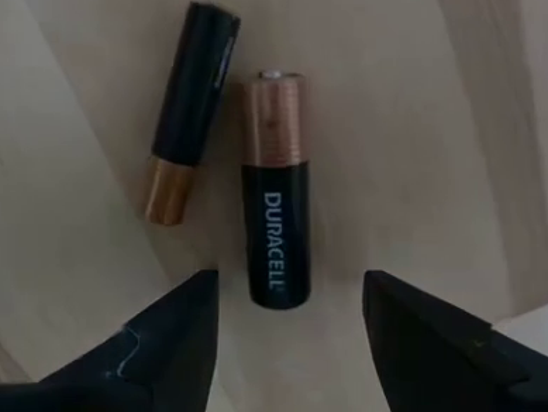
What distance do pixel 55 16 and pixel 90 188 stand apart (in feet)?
0.114

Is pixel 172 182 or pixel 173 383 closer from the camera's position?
pixel 173 383

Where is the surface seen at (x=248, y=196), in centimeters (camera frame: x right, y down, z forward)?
(-0.5, -0.2, 9.4)

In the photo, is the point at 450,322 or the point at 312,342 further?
the point at 312,342

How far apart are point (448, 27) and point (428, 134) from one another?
0.022m

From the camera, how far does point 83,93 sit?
9.0cm

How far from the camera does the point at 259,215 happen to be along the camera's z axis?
0.094 meters

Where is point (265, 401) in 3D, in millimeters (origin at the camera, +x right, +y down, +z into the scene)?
(-2, 53, 123)

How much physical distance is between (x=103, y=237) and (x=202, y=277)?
2.4 centimetres

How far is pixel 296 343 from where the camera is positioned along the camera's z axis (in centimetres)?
11.8

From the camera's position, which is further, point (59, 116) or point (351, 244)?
point (351, 244)

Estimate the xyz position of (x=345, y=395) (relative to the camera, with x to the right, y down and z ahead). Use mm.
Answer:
(20, 52, 126)

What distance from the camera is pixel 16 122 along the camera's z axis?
3.54 inches

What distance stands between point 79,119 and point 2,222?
1.15 inches

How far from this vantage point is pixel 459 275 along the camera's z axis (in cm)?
11.9

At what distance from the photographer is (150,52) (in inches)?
3.54

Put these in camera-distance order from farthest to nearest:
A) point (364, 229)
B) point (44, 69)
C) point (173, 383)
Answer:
point (364, 229)
point (44, 69)
point (173, 383)

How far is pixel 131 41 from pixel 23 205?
42 mm

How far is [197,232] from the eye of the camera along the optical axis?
10.4 centimetres

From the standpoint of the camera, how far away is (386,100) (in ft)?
0.331

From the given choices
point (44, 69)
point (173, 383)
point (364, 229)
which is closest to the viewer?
point (173, 383)

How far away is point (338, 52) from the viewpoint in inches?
3.77
